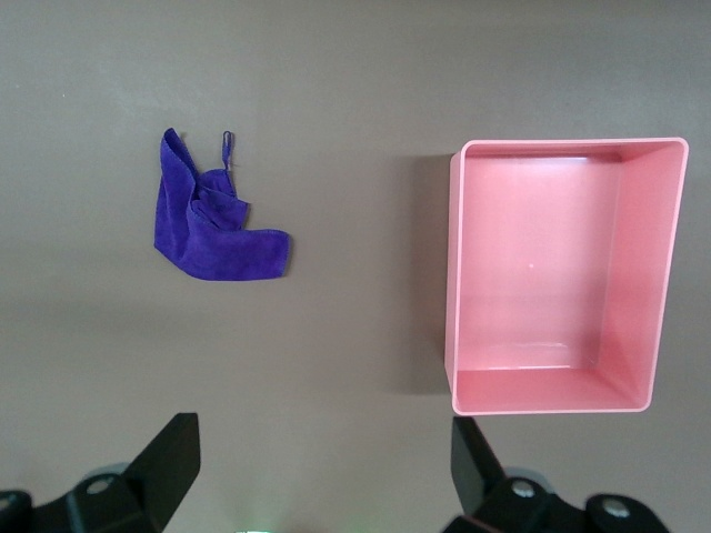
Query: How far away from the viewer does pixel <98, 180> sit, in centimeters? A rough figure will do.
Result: Around 56 cm.
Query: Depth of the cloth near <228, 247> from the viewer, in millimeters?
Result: Around 556 mm.
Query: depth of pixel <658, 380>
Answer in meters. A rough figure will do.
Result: Around 0.62 m.
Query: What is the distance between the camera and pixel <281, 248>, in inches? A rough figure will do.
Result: Around 23 in.
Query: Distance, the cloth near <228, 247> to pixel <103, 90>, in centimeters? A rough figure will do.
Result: Around 25 cm.
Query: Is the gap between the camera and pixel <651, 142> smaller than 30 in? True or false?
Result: True.
